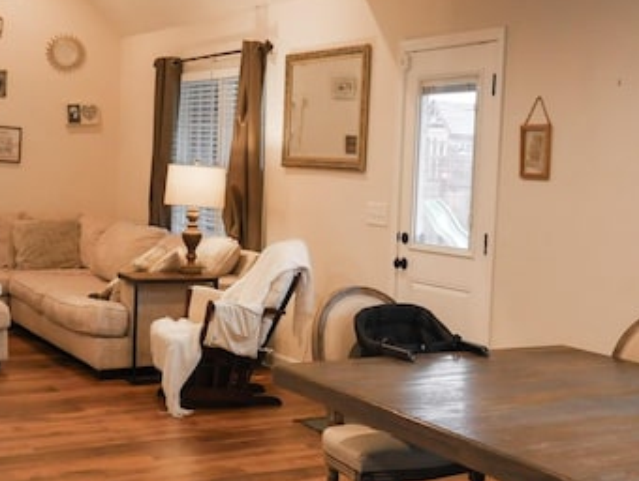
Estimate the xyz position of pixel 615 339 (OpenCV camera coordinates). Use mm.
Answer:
(1258, 420, 4183)

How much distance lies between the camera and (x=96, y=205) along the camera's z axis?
30.0ft

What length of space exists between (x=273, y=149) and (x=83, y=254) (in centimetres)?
228

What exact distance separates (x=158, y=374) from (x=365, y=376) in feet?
12.0

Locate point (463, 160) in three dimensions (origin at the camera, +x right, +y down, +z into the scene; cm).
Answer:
(74, -41, 514)

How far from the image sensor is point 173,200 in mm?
6790

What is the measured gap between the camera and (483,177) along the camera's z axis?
4.96m

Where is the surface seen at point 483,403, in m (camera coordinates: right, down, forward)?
(0.44, 0.43, 2.64)

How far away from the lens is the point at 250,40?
270 inches

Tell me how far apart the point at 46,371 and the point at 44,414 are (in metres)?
1.12

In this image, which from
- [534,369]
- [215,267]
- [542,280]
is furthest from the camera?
[215,267]

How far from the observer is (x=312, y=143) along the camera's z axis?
6316 mm

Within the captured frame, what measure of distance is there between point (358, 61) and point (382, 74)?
9.6 inches

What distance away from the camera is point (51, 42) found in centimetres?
877

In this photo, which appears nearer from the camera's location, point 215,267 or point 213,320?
point 213,320

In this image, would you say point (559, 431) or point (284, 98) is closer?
point (559, 431)

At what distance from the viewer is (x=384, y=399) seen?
104 inches

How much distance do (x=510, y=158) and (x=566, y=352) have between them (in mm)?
1539

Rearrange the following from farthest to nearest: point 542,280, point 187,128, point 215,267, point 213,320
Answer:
point 187,128 > point 215,267 > point 213,320 > point 542,280

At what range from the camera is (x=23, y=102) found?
8.75 metres

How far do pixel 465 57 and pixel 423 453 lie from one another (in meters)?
2.45

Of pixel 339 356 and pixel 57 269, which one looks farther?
pixel 57 269

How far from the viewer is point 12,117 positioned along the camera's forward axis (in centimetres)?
871
